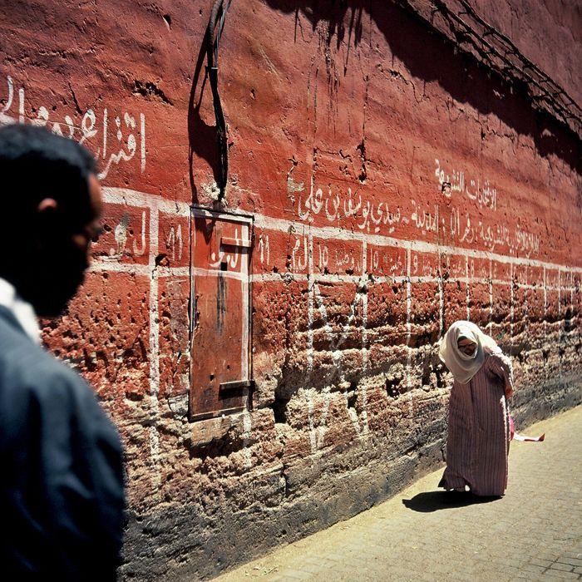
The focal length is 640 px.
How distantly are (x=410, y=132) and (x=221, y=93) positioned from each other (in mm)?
2480

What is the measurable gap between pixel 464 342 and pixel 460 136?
243cm

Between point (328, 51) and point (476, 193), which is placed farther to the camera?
point (476, 193)

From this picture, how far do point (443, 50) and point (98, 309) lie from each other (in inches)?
193

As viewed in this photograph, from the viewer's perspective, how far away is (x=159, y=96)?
11.5 ft

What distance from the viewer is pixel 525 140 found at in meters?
8.48

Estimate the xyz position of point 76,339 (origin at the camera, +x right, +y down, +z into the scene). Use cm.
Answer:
(-100, 23, 302)

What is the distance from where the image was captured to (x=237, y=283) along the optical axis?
157 inches

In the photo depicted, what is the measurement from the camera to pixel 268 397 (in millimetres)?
4164

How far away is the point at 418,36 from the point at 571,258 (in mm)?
5501

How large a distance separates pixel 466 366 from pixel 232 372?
2510 millimetres

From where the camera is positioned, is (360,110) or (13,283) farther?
(360,110)

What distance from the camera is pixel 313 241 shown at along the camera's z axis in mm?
4625

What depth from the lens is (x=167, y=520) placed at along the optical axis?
11.2 ft

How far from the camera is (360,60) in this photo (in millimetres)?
5199

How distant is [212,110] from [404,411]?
3.18 meters

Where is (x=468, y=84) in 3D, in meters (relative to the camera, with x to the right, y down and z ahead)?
(1.94, -2.26, 7.04)

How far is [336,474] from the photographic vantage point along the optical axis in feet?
15.6

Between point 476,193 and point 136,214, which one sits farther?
point 476,193

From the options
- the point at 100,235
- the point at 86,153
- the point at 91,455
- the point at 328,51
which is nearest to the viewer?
the point at 91,455

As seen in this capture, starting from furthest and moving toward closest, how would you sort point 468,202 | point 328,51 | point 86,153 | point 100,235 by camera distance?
point 468,202 > point 328,51 > point 100,235 > point 86,153

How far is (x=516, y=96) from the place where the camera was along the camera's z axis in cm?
827

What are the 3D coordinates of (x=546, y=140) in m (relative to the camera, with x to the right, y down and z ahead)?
(3.66, -2.16, 9.22)
